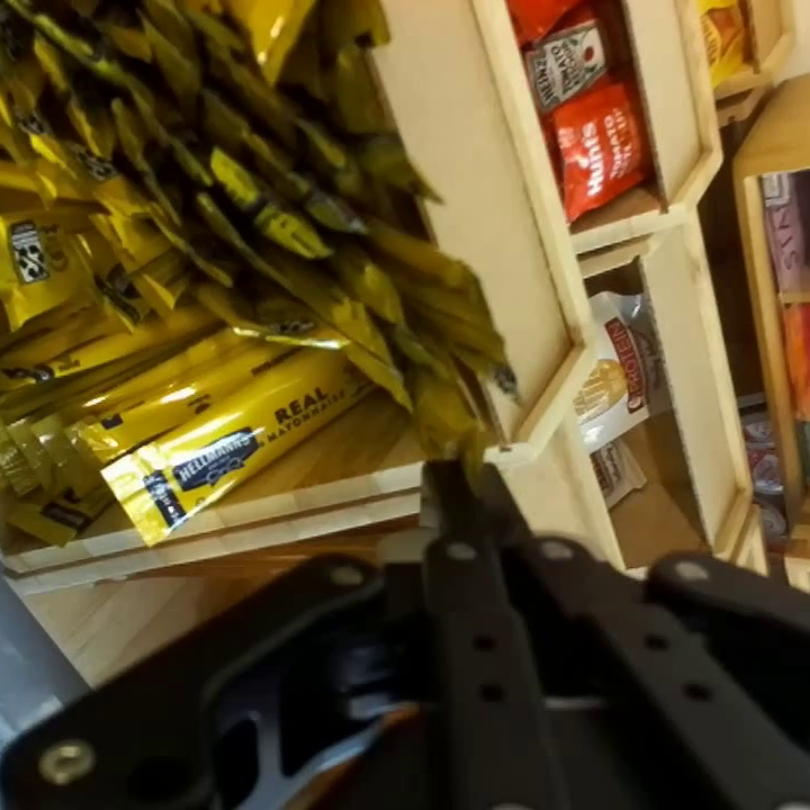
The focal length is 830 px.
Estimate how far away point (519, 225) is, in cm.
20.6
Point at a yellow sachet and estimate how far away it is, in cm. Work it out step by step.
Pixel: (189, 468)
Edges: (218, 406), (262, 468)
Span in pixels = sqrt((262 - 218)^2 + (468 - 406)^2) = 76 px
Real span ≈ 2.2 cm
Depth = focal length * real span / span in pixels = 830 * 2.2 / 76 = 24.0 cm
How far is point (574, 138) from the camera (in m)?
0.266
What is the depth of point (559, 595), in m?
0.114
